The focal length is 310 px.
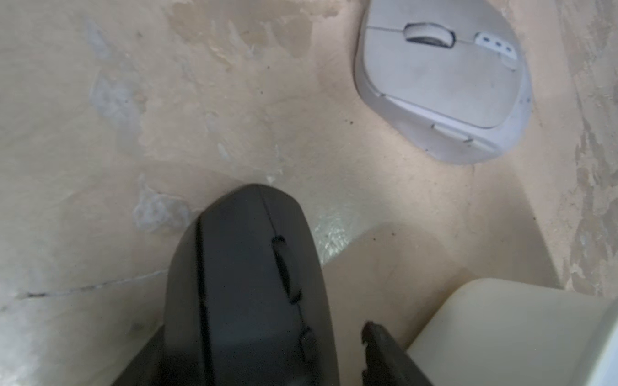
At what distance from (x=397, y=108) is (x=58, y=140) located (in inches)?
4.77

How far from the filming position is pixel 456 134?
13.6 cm

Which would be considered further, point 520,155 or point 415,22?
point 520,155

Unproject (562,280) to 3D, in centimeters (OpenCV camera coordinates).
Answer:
(17.7, 5.6, 24.6)

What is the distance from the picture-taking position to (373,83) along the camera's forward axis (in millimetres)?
125

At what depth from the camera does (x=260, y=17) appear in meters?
0.12

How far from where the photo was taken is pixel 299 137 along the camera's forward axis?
12.8cm

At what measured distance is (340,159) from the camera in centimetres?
14.0

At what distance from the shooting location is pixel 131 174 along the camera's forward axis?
3.73 inches

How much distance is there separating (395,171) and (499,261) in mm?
98

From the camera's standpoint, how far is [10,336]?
80 millimetres

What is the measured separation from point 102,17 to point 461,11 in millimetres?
136

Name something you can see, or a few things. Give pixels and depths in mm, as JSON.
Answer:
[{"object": "grey mouse", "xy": [443, 68], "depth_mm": 126}]

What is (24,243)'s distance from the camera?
8.1cm

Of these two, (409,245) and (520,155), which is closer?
(409,245)

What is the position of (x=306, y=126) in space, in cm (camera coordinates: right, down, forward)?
(-0.2, -2.7, 13.0)

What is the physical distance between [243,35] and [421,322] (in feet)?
0.50

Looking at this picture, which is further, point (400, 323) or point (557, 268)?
point (557, 268)
